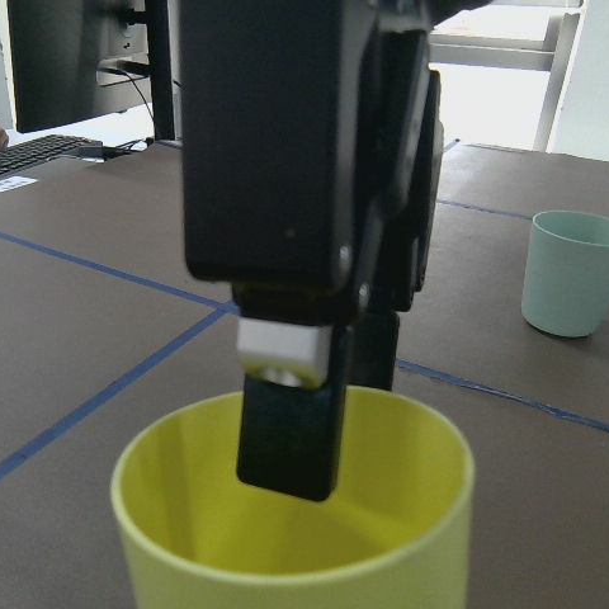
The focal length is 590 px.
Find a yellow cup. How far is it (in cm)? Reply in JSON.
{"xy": [211, 542], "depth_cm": 14.7}
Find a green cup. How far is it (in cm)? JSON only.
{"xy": [580, 253], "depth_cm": 42.2}
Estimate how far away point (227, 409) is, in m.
0.152
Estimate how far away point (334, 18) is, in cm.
9.4
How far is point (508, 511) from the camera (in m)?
0.305
